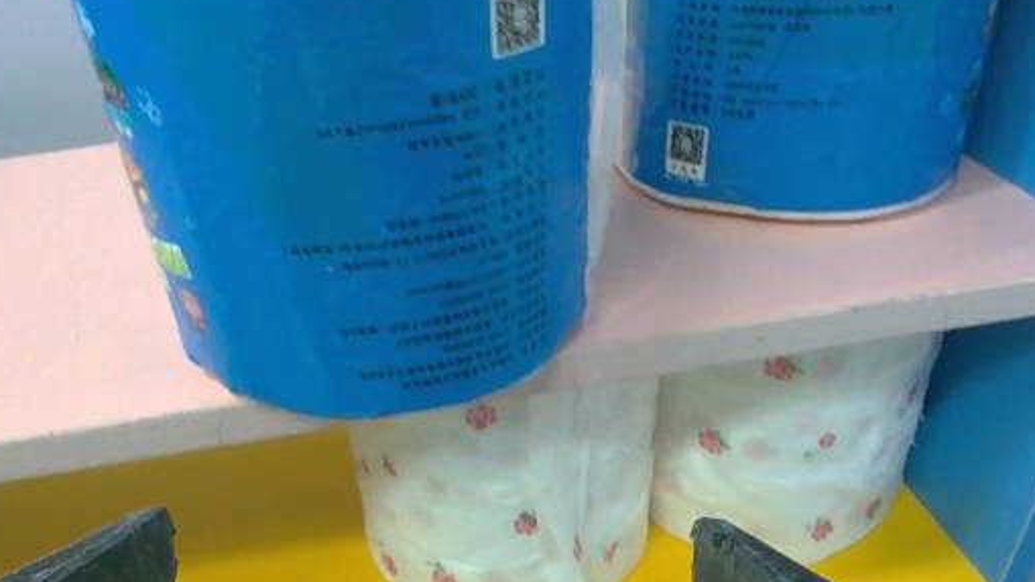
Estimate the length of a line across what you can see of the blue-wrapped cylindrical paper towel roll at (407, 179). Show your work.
True span ≈ 9.5 cm
Opposite edges: (135, 179), (586, 179)
Span in pixels = 586 - 135 = 451 px
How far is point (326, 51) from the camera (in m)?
0.15
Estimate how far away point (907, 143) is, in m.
0.24
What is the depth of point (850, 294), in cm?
22.6
